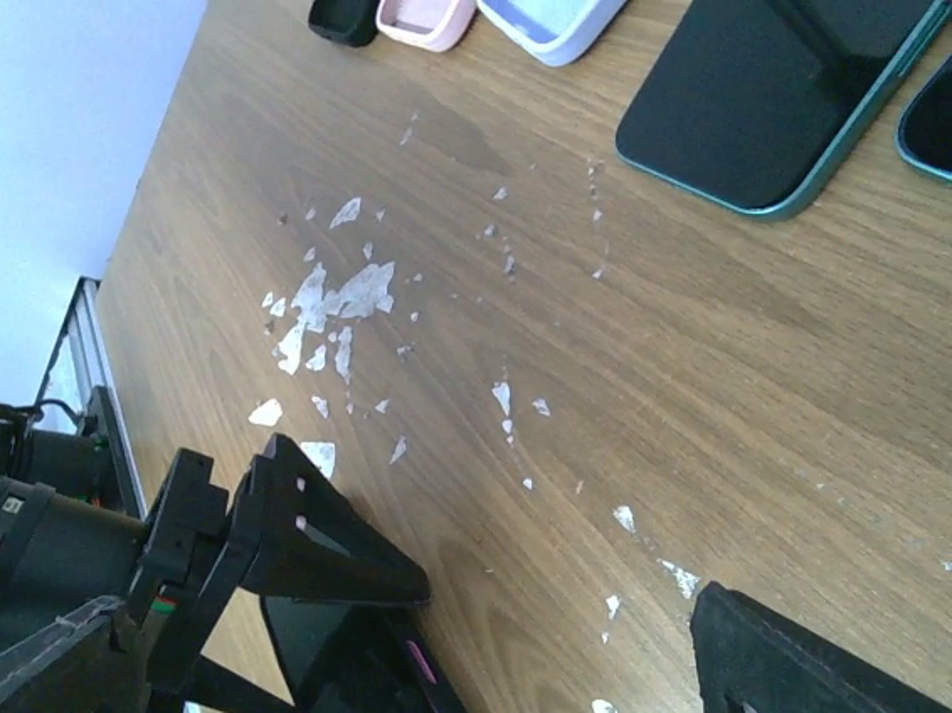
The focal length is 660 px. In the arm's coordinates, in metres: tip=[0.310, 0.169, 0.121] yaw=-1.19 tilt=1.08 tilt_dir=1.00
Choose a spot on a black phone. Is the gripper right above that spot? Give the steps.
Black phone: pixel (924, 135)
Where the gripper would land: (739, 630)
Gap right in the picture ≈ 0.066 m
Gap up in the picture ≈ 0.107 m
Picture right, in the arm's axes = (cos(yaw), sin(yaw)) = (cos(-1.19), sin(-1.19)) = (0.372, -0.928)
Picture up, in the arm's axes = (-sin(yaw), cos(yaw)) = (0.928, 0.372)
Move = gap right × picture right + gap up × picture up = 0.066 × (0.372, -0.928) + 0.107 × (0.928, 0.372) = (0.124, -0.021) m
Goal = tip + move = (0.310, 0.169) + (0.124, -0.021) = (0.434, 0.148) m
Distance to move = √(0.124² + (-0.021)²) = 0.126 m
Lined up (within 0.02 m)? 0.126 ≥ 0.02, so no
